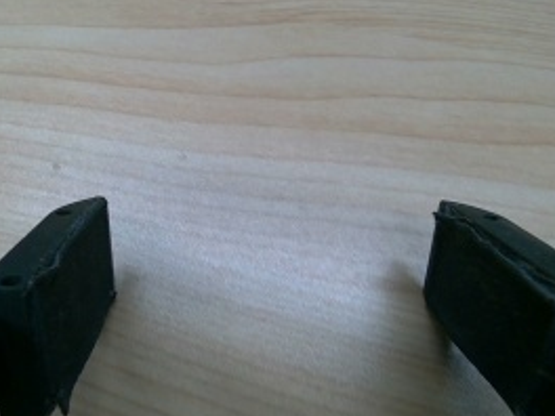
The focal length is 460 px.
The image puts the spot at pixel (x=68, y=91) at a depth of 12.7 cm.
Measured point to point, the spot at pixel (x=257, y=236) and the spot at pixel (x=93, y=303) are 4.3 cm apart.
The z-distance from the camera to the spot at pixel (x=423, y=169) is 12.5 cm.
